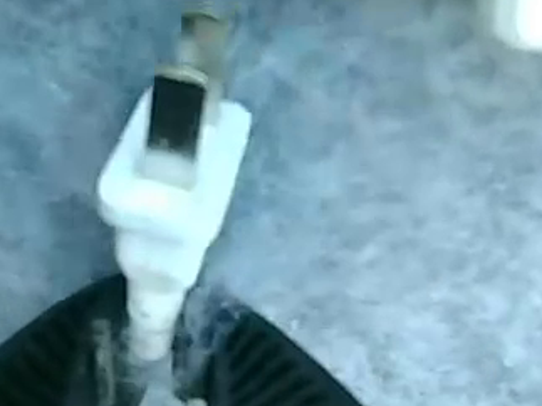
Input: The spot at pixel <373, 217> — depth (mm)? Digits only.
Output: 109
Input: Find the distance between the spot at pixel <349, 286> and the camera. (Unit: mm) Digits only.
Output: 116
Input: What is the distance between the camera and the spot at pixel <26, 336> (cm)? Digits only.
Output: 10.4
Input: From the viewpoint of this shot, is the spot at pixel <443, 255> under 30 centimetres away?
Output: Yes
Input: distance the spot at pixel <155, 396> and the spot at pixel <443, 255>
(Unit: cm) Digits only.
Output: 5.2
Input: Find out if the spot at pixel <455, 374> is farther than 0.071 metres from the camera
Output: Yes
